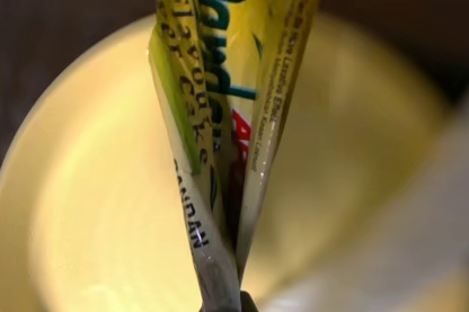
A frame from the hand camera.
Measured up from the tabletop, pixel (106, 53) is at 17 mm.
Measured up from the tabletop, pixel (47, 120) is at 15 mm.
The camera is 150 mm above the tabletop.
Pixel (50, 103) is 16 mm above the tabletop.
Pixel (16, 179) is 15 mm above the tabletop.
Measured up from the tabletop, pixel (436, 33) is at 0 mm.
